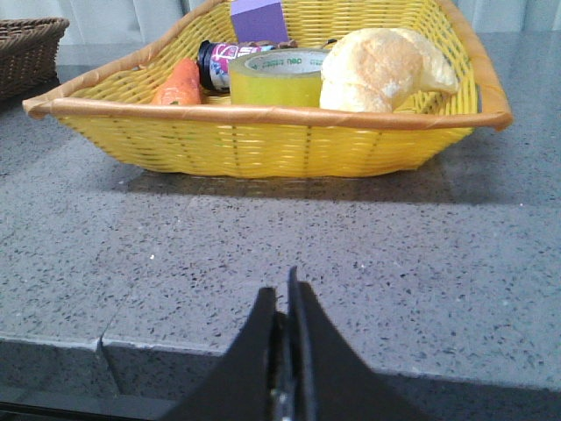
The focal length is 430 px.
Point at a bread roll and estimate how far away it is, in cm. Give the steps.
Pixel: (377, 66)
Edges: (322, 70), (453, 70)
Span in the image = 453 - 322 = 131 px
Actual span: about 8.9 cm
Distance = focal length * actual span / span in the image = 430 * 8.9 / 131 = 29.2 cm
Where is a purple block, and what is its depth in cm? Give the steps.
Pixel: (258, 19)
Edges: (232, 21), (284, 21)
Span in the image = 284 - 232 = 52 px
Actual span: about 6.0 cm
Distance = focal length * actual span / span in the image = 430 * 6.0 / 52 = 49.6 cm
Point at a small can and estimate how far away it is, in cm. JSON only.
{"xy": [215, 54], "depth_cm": 44.6}
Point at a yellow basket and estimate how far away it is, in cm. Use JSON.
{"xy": [215, 138], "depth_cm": 27.7}
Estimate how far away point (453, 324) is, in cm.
18.8
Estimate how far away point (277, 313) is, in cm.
9.9
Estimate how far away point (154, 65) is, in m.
0.419
